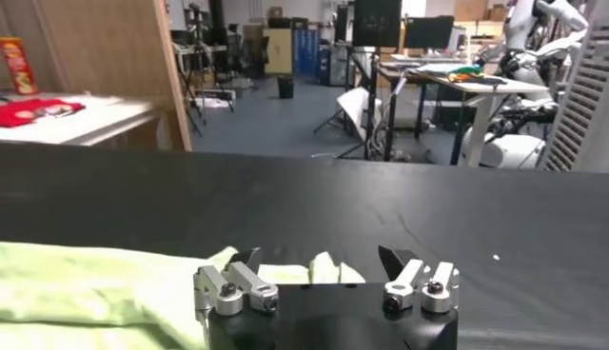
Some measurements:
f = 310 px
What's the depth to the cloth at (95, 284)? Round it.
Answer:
about 0.3 meters
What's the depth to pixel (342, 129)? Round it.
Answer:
about 3.6 meters
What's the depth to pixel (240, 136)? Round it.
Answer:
about 3.4 meters
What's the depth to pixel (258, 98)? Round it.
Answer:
about 5.2 meters
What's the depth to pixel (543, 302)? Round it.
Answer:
about 0.3 meters
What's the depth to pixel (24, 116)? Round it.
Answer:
about 0.8 meters
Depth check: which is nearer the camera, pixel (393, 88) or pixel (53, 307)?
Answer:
pixel (53, 307)
